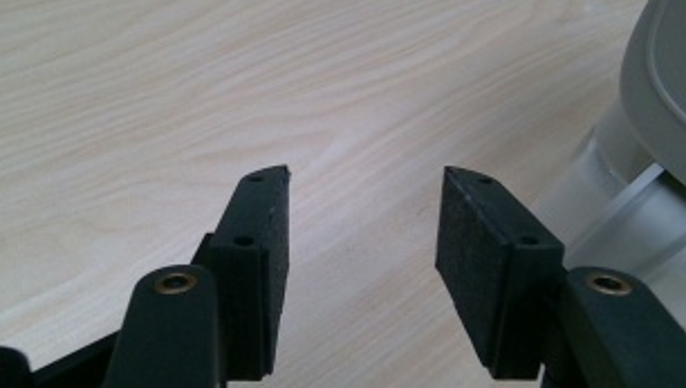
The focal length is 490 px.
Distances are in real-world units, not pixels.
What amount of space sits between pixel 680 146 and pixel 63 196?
0.215m

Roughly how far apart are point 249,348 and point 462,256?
4.7cm

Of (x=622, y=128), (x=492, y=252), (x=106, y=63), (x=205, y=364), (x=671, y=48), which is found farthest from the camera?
(x=106, y=63)

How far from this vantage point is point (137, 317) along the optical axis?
66 millimetres

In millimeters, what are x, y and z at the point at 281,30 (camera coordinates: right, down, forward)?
(-36, -96, 287)

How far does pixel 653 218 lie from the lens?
0.128m

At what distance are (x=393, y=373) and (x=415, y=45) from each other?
198 mm

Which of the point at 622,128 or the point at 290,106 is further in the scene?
the point at 290,106

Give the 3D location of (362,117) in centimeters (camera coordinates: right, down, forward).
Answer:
(1.0, -3.9, 25.4)

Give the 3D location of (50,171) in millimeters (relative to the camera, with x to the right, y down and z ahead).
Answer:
(-126, -10, 207)

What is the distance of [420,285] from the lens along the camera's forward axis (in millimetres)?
200

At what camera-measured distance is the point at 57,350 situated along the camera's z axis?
16.4 cm

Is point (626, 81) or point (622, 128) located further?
point (622, 128)

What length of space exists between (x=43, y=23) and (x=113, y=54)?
0.151ft

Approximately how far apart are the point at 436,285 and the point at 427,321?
1.7 centimetres

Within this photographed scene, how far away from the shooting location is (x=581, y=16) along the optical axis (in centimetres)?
34.8

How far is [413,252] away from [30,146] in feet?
0.574

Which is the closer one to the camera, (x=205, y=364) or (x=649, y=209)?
(x=205, y=364)

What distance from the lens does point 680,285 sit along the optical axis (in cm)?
14.9

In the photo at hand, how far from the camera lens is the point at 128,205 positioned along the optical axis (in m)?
0.202

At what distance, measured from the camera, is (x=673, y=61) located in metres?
0.113

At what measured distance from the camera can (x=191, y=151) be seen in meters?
0.224

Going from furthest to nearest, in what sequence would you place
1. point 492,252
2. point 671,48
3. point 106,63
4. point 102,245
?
point 106,63 > point 102,245 > point 671,48 > point 492,252
